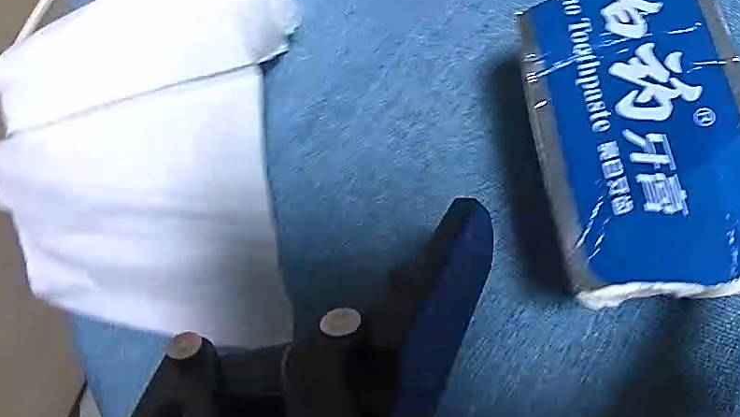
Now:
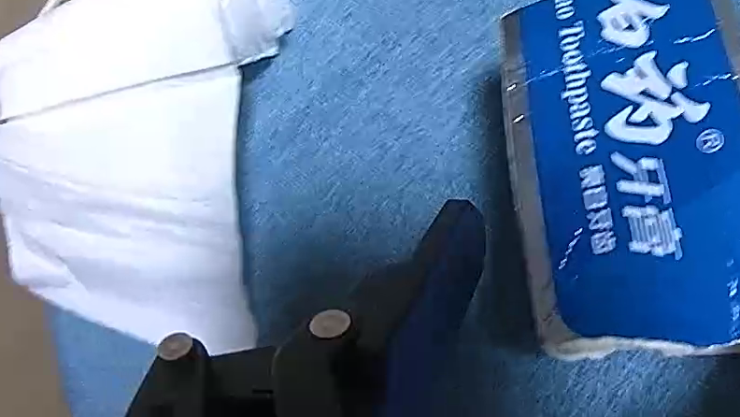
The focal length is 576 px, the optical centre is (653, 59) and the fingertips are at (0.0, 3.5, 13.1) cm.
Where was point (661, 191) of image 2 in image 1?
[667, 160]
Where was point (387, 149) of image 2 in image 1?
[403, 135]
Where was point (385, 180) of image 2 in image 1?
[403, 165]
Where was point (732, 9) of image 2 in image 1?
[715, 3]
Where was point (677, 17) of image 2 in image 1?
[670, 11]
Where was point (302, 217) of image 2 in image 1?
[326, 204]
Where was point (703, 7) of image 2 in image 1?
[690, 2]
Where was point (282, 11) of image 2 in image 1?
[290, 10]
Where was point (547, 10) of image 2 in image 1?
[557, 7]
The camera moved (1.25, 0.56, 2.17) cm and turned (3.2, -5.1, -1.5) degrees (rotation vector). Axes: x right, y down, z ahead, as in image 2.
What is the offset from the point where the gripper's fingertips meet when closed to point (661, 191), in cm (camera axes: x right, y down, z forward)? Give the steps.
In image 1: (667, 160)
Lens distortion: small
Without the rotation = (667, 160) rotated by (-3.2, 5.1, 1.5) degrees = (716, 195)
Parallax in x = 716 - 661 = 55 px
Pixels from centre = 716 - 653 = 63 px
Depth = (focal length * move right - pixels from centre * move ahead) / parallax = (576 * 1.25 - 63 * 2.17) / 55 = (720 - 136.71) / 55 = 583.29 / 55 = 10.6 cm
Right of the camera = (x - centre x) * depth / focal length = (661 - 653) * 10.6 / 576 = 0.1 cm
Down from the camera = (y - centre y) * depth / focal length = (191 - 59) * 10.6 / 576 = 2.4 cm
From the fingertips = (right, down, depth) - fingertips = (0.1, 2.4, 10.6) - (0.0, 3.5, 13.1) = (0.1, -1.1, -2.5) cm
Between the fingers? maybe
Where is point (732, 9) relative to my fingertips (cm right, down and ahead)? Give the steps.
In image 1: (715, 3)
Lens distortion: small
Without the rotation = (715, 3) rotated by (-3.2, 5.1, 1.5) degrees = (768, 37)
Parallax in x = 768 - 732 = 36 px
Pixels from centre = 768 - 653 = 115 px
Depth = (focal length * move right - pixels from centre * move ahead) / parallax = (576 * 1.25 - 115 * 2.17) / 36 = (720 - 249.55) / 36 = 470.45 / 36 = 13.1 cm
Right of the camera = (x - centre x) * depth / focal length = (732 - 653) * 13.1 / 576 = 1.8 cm
Down from the camera = (y - centre y) * depth / focal length = (9 - 59) * 13.1 / 576 = -1.1 cm
From the fingertips = (right, down, depth) - fingertips = (1.8, -1.1, 13.1) - (0.0, 3.5, 13.1) = (1.8, -4.6, 0.0) cm
Between the fingers? no
